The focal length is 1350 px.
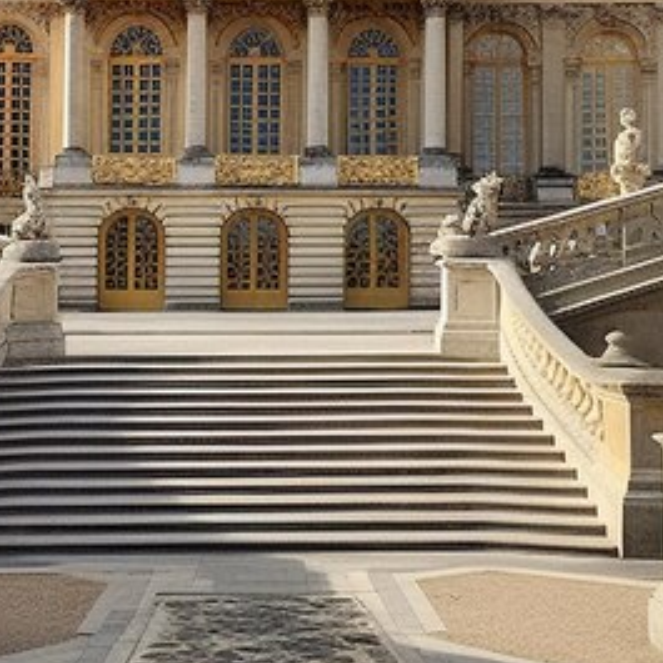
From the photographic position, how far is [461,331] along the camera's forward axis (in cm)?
1705

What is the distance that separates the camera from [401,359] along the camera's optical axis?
16.5 metres

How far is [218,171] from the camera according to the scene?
34.1 metres

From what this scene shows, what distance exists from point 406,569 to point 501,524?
161cm

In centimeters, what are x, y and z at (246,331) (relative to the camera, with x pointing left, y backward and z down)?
(141, -2256, -1)

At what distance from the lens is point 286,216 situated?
111ft

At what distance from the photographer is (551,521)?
12503 millimetres

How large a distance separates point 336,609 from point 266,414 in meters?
5.06

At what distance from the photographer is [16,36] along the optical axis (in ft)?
117

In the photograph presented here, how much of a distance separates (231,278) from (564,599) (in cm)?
2413

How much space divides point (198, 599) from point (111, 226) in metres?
24.5

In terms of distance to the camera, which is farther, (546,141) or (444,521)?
(546,141)

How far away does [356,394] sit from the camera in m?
15.1

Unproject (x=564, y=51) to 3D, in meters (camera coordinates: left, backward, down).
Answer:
(-6.33, -36.50, -7.61)

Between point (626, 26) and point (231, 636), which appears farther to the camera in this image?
point (626, 26)

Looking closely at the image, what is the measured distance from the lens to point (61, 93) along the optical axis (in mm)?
35100

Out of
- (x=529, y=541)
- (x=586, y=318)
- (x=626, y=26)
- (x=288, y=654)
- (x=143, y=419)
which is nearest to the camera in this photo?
(x=288, y=654)

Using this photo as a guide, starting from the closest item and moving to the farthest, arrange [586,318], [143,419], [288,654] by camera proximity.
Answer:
[288,654] < [143,419] < [586,318]

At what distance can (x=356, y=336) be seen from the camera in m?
21.4

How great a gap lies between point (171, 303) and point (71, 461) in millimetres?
19499

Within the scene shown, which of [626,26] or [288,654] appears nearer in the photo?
[288,654]

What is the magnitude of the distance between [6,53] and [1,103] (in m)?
1.36

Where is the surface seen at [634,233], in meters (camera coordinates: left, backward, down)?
(-4.21, -19.05, -1.38)
